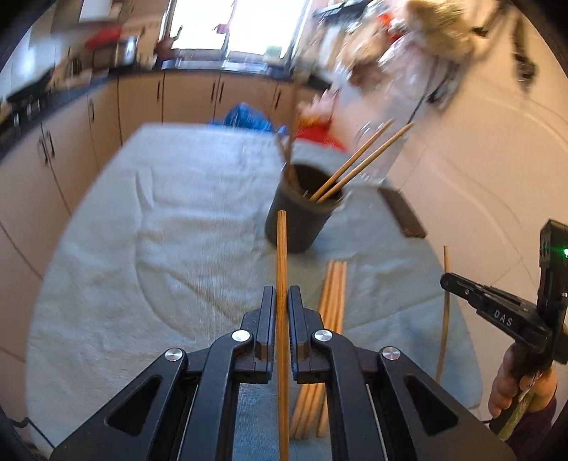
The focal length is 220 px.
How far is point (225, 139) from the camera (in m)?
0.477
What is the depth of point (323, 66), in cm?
121.8
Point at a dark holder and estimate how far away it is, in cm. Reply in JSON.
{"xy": [306, 216], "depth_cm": 25.0}
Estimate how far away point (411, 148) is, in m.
0.611
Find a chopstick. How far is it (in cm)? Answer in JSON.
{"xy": [322, 189], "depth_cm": 27.1}
